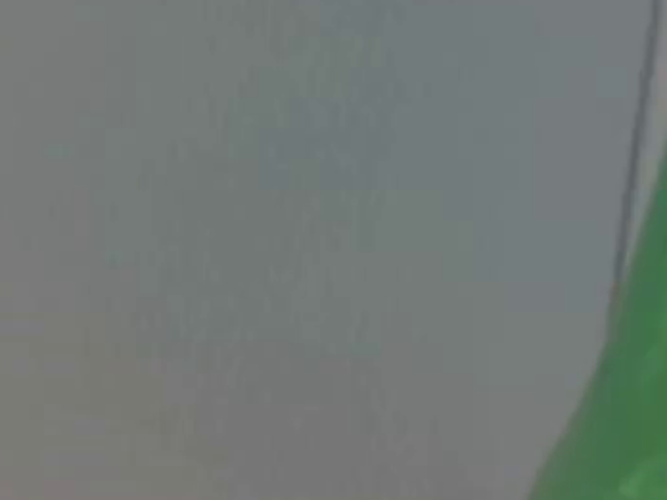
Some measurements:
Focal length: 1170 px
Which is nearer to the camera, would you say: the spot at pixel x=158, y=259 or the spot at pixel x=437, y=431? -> the spot at pixel x=158, y=259
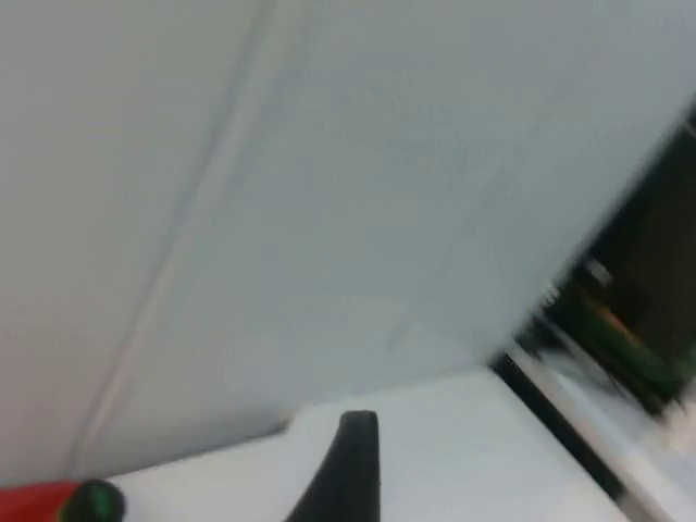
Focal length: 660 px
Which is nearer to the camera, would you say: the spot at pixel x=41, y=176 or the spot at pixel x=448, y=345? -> the spot at pixel x=41, y=176
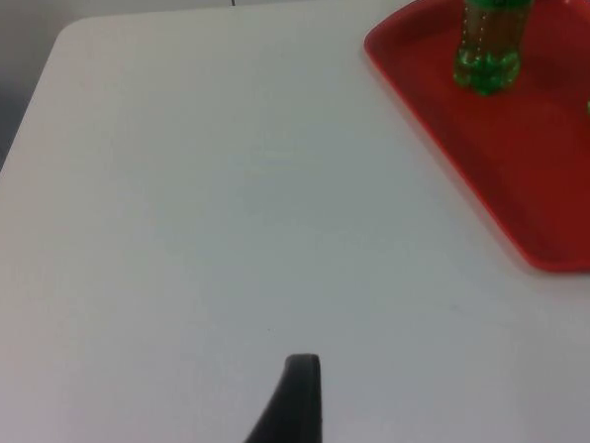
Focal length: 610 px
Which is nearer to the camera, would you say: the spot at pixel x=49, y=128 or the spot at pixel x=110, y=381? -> the spot at pixel x=110, y=381
